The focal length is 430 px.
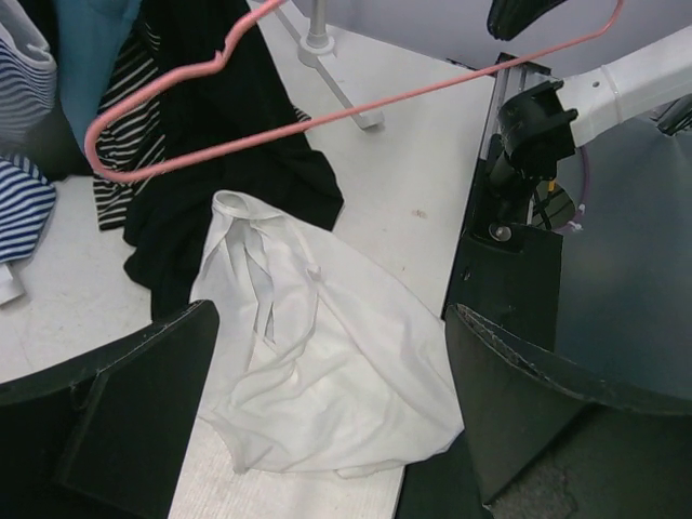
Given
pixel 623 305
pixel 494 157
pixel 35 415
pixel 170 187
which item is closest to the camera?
pixel 35 415

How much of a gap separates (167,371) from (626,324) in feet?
1.846

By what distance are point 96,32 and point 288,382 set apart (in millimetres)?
362

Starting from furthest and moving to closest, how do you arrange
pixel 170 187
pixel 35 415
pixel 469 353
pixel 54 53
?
pixel 170 187, pixel 54 53, pixel 469 353, pixel 35 415

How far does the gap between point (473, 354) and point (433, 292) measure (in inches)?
15.35

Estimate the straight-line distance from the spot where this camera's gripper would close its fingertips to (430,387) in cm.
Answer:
29.5

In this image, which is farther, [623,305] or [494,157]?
[494,157]

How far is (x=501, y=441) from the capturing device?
0.097 meters

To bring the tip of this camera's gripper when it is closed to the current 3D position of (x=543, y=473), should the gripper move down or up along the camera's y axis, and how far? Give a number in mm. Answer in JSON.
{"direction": "down", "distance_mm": 21}

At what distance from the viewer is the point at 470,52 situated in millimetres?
748

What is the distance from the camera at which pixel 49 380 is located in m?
0.080

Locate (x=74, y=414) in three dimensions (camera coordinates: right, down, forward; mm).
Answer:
(-47, 26, 73)

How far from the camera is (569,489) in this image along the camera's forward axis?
68mm

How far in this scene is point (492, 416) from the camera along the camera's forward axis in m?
0.103

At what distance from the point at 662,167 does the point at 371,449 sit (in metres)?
0.633

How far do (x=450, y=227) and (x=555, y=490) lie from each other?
497 mm

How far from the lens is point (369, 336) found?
0.445 metres

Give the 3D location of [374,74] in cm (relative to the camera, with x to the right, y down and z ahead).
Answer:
(4.9, -30.4, 67.7)

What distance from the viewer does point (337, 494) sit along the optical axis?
388mm

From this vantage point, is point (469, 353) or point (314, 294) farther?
point (314, 294)

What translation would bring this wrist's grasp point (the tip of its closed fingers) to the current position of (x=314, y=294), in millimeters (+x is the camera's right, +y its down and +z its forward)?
(-27, 15, 307)

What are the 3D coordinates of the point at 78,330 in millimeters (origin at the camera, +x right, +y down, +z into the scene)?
(-271, 67, 430)

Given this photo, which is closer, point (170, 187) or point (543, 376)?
point (543, 376)

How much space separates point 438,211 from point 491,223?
70 mm

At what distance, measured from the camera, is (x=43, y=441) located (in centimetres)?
6.6

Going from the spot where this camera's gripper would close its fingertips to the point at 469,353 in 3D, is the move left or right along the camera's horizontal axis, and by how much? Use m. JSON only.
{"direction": "right", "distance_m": 0.041}

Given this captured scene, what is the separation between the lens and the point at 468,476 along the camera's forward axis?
0.409 metres
